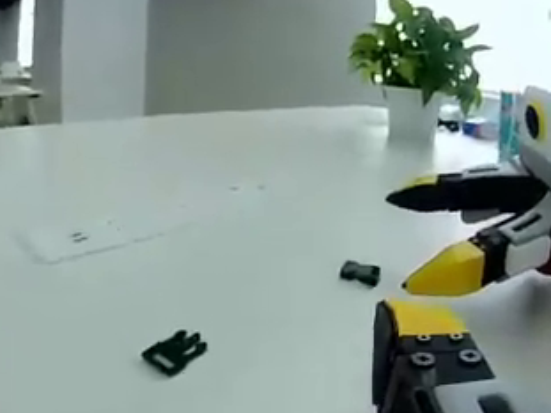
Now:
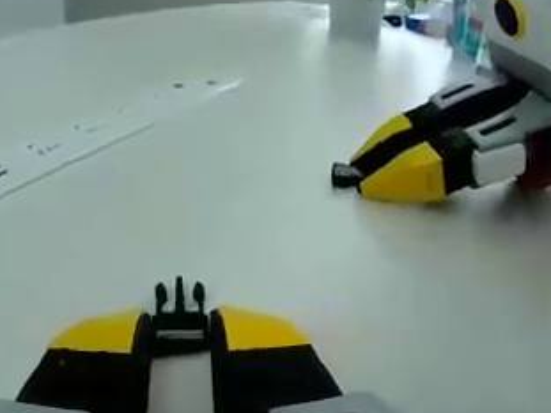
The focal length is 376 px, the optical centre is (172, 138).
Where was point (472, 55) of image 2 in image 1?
[516, 157]
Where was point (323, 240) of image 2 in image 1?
[321, 313]
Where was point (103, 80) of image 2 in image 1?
[172, 175]
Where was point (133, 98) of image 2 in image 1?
[196, 193]
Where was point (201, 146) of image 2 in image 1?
[243, 238]
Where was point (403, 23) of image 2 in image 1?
[460, 128]
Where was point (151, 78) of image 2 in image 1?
[213, 178]
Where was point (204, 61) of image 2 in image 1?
[262, 165]
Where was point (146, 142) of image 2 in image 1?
[200, 230]
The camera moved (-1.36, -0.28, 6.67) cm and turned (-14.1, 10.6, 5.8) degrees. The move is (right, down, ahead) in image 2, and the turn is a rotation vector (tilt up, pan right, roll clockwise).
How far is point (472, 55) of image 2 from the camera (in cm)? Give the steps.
Match in image 1: (516, 157)
Lens distortion: too large to triangulate
Depth ~ 59.3 cm
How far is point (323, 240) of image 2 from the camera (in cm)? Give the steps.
Match in image 1: (321, 313)
Lens distortion: too large to triangulate
Depth ~ 16.5 cm
